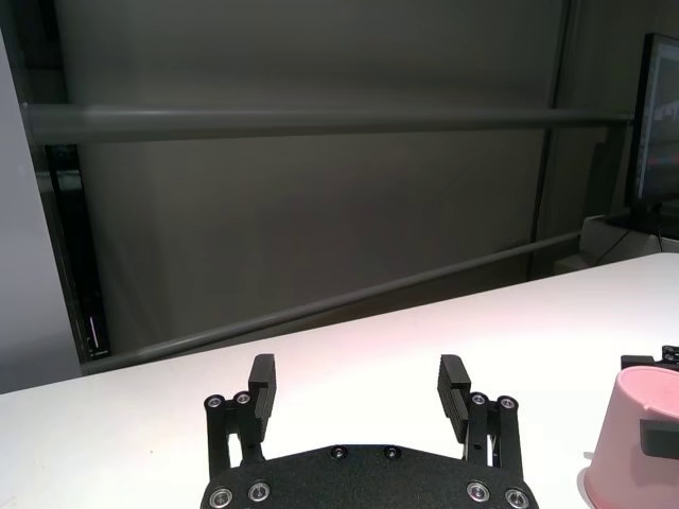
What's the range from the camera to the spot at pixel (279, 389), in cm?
Close to 37.5cm.
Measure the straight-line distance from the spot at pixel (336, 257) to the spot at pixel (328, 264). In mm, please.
29mm
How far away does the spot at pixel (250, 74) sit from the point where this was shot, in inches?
Maybe 31.3in.
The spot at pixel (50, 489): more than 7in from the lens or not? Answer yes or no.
Yes.
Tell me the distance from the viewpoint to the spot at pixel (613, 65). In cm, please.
Estimated at 146.2cm.
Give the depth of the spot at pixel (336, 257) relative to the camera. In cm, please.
About 103.0cm.
